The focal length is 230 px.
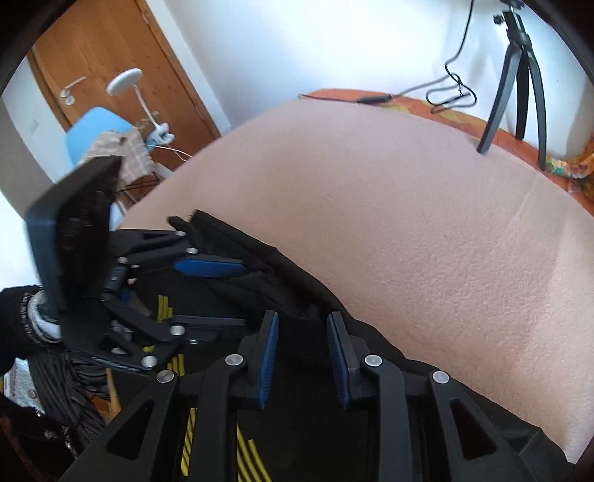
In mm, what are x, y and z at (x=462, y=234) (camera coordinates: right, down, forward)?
(122, -16, 140)

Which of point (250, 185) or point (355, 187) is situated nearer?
point (355, 187)

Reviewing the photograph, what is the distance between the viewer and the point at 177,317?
0.12 meters

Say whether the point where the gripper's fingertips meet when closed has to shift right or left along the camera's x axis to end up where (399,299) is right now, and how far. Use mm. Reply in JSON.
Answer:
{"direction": "right", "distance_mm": 60}

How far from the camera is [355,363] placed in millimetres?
75

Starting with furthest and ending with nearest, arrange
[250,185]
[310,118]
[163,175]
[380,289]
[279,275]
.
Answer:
[163,175]
[310,118]
[250,185]
[279,275]
[380,289]

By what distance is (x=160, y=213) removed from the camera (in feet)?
0.98

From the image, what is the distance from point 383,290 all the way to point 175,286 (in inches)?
6.83

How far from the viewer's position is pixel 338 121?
0.987ft

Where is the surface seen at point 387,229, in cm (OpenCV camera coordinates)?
(6.6, -2.0, 16.3)

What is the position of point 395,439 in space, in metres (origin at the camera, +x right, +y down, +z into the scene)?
(0.025, 0.047, 0.041)

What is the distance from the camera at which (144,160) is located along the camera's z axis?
59.3 centimetres

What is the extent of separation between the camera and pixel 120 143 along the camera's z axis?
528 millimetres

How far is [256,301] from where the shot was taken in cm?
14.9

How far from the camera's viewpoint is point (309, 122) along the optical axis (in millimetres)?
326

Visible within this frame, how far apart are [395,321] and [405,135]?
0.23 metres

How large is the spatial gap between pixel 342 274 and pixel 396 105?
1.087 ft

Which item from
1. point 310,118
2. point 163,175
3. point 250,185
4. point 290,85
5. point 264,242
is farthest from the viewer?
point 163,175

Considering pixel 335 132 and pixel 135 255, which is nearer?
pixel 135 255

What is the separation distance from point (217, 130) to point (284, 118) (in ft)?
4.22

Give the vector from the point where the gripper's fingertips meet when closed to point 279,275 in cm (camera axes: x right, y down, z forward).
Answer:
(-1.5, -2.3, 3.3)

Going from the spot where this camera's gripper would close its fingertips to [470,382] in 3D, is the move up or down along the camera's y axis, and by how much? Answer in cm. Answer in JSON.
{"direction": "down", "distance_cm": 3.4}

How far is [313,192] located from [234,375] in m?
0.18

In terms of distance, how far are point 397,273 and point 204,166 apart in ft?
1.14

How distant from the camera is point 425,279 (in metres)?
0.13

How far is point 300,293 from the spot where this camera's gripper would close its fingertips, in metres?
0.02
